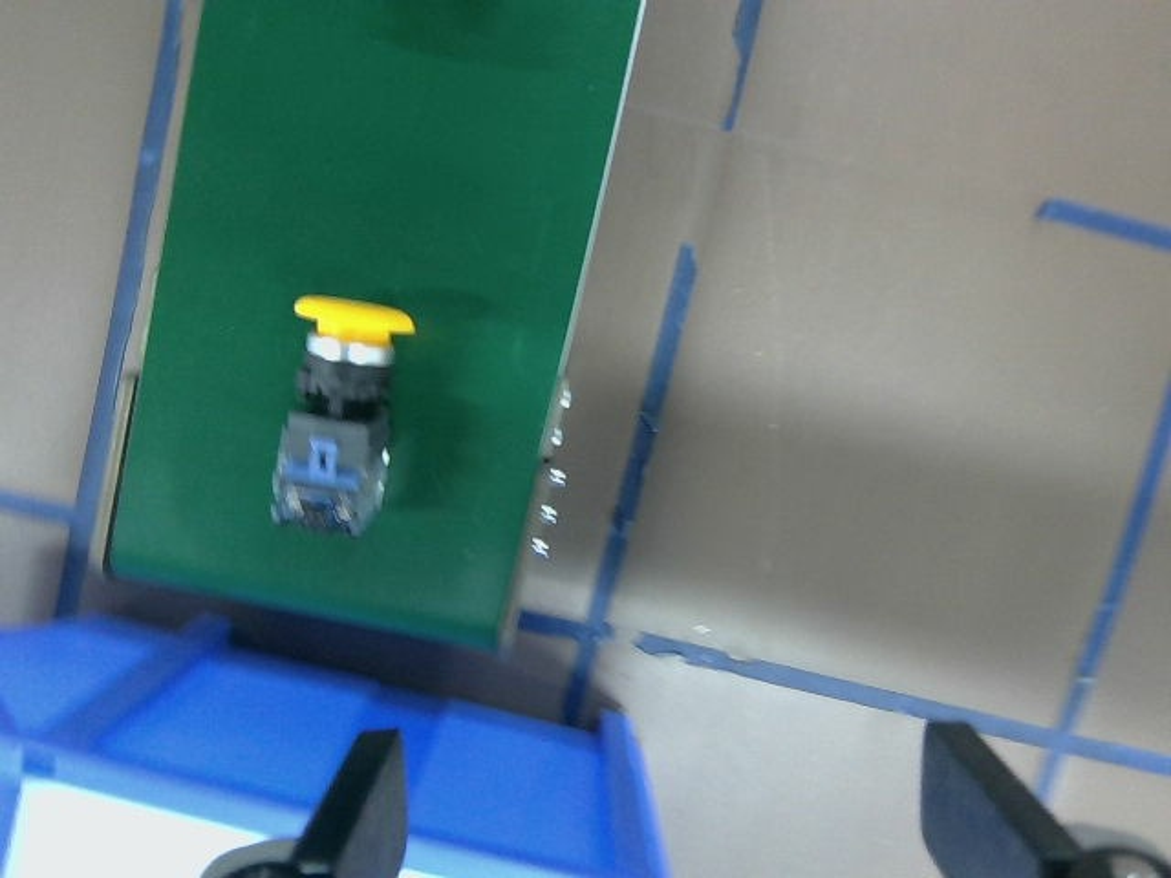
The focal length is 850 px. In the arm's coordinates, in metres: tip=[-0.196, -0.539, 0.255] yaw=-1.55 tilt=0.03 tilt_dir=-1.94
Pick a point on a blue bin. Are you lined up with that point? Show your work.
Blue bin: pixel (185, 723)
Spot straight below the gripper: (600, 495)
Error right in the picture ≈ -0.163 m
Error up in the picture ≈ -0.067 m
Picture right, in the arm's axes = (cos(yaw), sin(yaw)) = (cos(-1.55), sin(-1.55)) = (0.021, -1.000)
Picture up, in the arm's axes = (-sin(yaw), cos(yaw)) = (1.000, 0.021)
Move = error right × picture right + error up × picture up = -0.163 × (0.021, -1.000) + (-0.067) × (1.000, 0.021) = (-0.070, 0.162) m
New position = tip + move = (-0.196, -0.539) + (-0.070, 0.162) = (-0.266, -0.377) m
Length of the move = √((-0.070)² + 0.162²) = 0.176 m
Lined up (within 0.02 m)? 0.176 ≥ 0.02, so no
